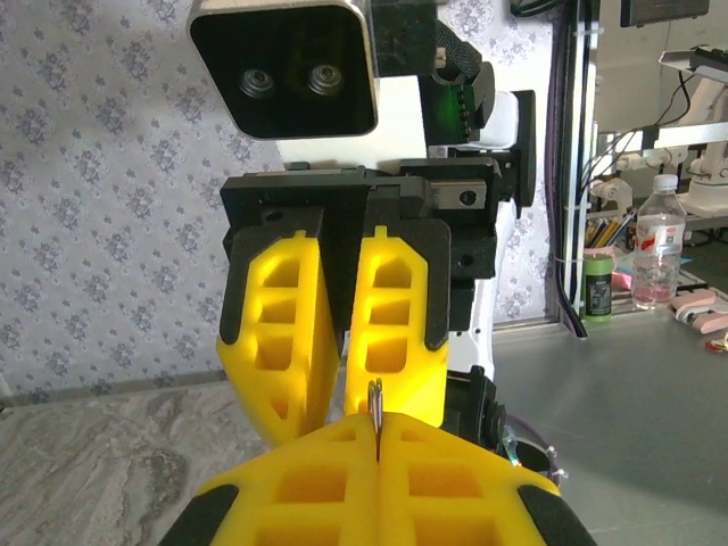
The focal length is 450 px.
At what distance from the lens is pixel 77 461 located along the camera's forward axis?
0.594 metres

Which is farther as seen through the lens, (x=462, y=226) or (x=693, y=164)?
(x=693, y=164)

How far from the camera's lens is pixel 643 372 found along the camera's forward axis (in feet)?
2.040

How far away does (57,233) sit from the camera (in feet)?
2.292

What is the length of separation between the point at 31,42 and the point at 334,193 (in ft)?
2.290

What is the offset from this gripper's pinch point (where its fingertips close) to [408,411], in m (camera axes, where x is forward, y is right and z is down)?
(0.014, 0.008, -0.002)

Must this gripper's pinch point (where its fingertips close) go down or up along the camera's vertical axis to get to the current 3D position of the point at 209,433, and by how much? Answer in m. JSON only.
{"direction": "down", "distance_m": 0.187}

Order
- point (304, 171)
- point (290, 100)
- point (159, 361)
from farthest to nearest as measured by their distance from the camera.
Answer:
point (159, 361), point (304, 171), point (290, 100)

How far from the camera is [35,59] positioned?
0.606 meters

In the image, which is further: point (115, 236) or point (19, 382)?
point (19, 382)

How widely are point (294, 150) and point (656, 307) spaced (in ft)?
2.610

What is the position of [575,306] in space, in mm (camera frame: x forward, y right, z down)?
(740, 342, 55)

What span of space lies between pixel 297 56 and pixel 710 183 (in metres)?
1.281

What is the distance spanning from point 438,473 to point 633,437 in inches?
22.19

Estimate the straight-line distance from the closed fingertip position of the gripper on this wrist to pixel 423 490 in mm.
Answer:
23

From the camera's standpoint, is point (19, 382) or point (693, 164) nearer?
point (19, 382)

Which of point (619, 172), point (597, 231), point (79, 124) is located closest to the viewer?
point (79, 124)

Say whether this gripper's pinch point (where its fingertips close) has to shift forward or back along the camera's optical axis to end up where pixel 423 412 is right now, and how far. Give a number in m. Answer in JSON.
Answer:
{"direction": "forward", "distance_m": 0.018}

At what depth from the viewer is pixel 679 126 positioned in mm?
635

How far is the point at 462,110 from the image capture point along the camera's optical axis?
0.246m

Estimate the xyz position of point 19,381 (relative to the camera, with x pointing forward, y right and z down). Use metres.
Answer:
(0.796, -0.631, 0.195)

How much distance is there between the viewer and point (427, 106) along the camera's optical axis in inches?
9.65

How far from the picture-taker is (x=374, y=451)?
7.3 cm

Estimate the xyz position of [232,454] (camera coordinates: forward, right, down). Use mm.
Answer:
(573, -177, 233)

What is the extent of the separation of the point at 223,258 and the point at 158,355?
0.227 meters

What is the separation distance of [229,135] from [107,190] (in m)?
0.210

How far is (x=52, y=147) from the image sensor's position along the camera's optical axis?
2.133ft
